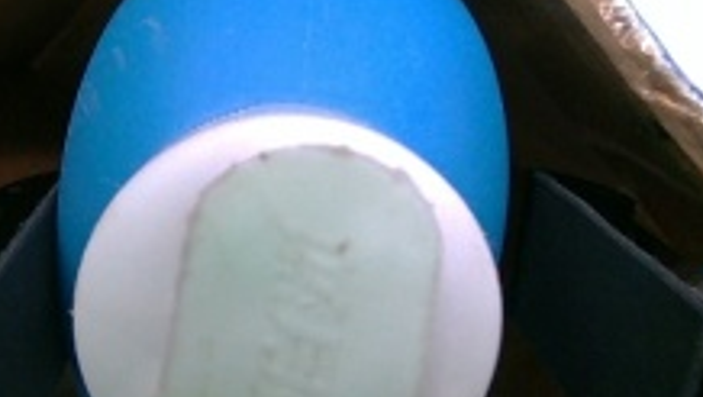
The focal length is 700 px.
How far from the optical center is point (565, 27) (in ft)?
0.284

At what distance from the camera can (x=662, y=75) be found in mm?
79

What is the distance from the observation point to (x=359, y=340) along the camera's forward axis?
67mm

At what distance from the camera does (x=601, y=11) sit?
7.8 centimetres

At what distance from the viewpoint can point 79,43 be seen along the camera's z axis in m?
0.223

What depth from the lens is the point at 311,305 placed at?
0.217 ft

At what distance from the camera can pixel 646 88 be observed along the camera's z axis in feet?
0.265

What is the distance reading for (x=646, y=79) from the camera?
8.0 centimetres

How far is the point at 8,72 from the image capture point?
0.194 meters
